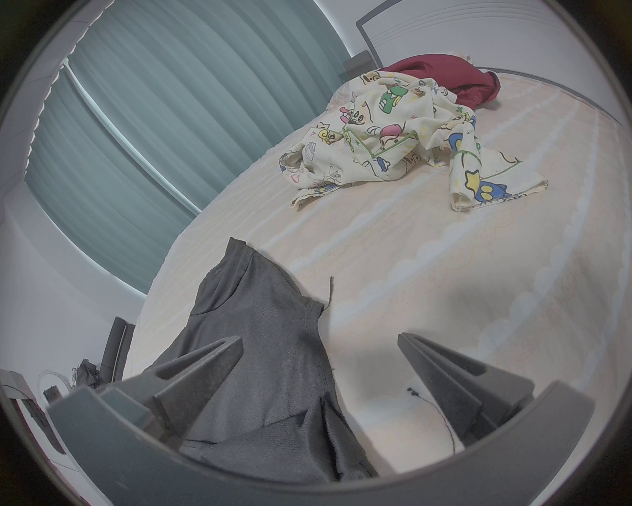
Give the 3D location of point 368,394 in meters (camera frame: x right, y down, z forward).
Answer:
(0.035, 0.094, 0.091)

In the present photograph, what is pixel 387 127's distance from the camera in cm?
15.9

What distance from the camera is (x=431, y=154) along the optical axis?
163mm

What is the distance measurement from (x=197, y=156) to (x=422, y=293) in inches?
62.28

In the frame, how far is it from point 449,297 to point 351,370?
0.086m

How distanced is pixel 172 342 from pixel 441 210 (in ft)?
1.547

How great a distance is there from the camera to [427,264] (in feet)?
0.391

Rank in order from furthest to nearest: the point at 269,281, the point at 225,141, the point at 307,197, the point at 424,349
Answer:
the point at 225,141, the point at 307,197, the point at 269,281, the point at 424,349

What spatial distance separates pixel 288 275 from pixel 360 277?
8.4 cm

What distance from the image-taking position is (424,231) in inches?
5.31

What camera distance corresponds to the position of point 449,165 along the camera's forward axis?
0.155 meters

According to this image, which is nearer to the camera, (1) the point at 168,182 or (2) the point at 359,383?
(2) the point at 359,383

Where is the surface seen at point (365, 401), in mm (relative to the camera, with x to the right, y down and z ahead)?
(33, 98, 89)

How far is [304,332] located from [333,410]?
0.063m

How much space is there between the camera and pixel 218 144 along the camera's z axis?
1061 mm

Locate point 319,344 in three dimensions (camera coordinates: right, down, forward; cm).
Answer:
(0.3, 7.0, 12.2)

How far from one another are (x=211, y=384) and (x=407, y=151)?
247 millimetres

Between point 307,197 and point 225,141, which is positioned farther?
point 225,141

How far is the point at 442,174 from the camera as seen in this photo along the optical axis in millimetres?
154

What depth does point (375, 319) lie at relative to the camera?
0.120m

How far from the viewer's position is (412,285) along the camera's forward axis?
0.386 feet

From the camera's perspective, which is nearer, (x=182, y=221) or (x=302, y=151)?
(x=302, y=151)

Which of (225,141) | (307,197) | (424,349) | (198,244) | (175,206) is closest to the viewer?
(424,349)
